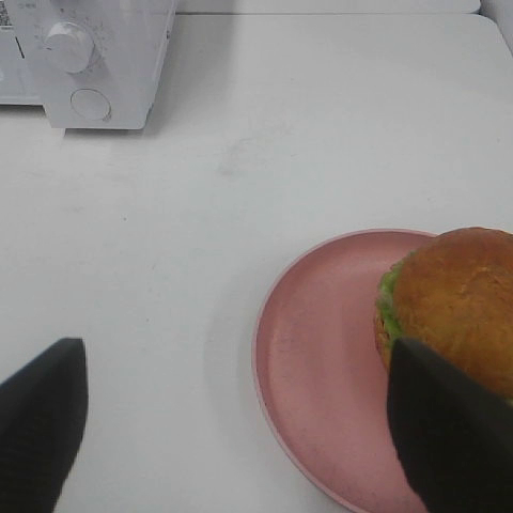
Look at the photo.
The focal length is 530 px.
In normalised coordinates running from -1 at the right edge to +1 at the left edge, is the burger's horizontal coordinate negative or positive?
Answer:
negative
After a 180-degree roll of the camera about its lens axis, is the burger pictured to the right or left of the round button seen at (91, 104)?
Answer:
left
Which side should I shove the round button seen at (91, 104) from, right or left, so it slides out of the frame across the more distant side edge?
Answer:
left
